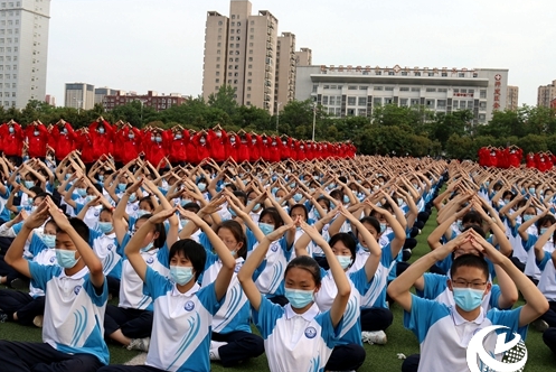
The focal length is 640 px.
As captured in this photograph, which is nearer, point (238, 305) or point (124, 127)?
point (238, 305)

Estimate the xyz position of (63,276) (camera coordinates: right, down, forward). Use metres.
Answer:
(-1.49, 0.62, 4.41)

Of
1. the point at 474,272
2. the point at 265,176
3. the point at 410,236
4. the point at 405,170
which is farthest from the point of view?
the point at 405,170

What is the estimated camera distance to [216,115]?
52008 mm

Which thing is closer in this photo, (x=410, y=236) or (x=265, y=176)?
(x=410, y=236)

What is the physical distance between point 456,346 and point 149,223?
199 centimetres

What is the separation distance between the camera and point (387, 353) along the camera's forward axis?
5708mm

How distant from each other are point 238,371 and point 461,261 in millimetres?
2152

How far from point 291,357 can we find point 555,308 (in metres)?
3.74

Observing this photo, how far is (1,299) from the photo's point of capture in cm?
578

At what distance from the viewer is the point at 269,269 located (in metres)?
6.28

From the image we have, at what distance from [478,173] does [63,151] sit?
12.5 metres

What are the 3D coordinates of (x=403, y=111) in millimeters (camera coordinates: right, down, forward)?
(12668, -7520, 65783)

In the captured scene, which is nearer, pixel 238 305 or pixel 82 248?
pixel 82 248

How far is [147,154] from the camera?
14405 mm

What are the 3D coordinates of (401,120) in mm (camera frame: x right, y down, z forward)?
(11821, -6284, 62478)

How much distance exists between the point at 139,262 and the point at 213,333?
4.24 feet

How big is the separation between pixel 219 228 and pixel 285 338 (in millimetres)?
1726

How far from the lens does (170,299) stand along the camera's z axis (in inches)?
164

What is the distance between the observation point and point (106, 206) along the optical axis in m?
6.63

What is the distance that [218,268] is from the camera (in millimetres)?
5426

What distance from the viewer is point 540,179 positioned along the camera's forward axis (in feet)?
44.4

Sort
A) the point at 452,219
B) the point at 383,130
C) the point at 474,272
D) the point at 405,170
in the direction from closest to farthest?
the point at 474,272 → the point at 452,219 → the point at 405,170 → the point at 383,130
